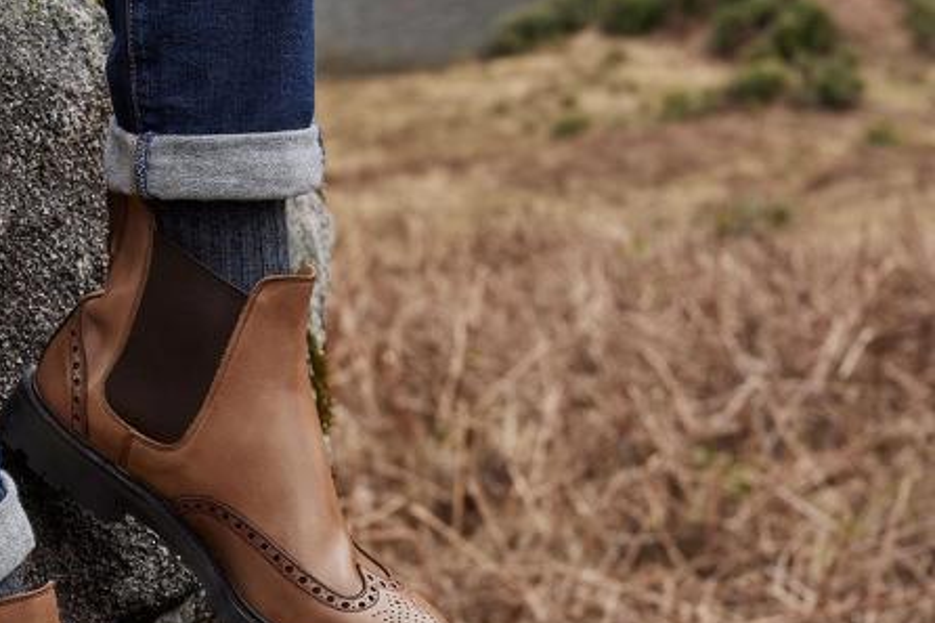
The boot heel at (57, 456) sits 5 feet from the camera.
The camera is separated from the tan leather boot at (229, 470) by 5 feet.
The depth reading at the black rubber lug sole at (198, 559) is 5 feet.
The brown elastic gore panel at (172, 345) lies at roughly 5 feet from the camera.
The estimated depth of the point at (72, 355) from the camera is 5 feet.
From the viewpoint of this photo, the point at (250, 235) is 5 feet away.
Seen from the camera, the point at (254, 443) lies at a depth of 5 feet.
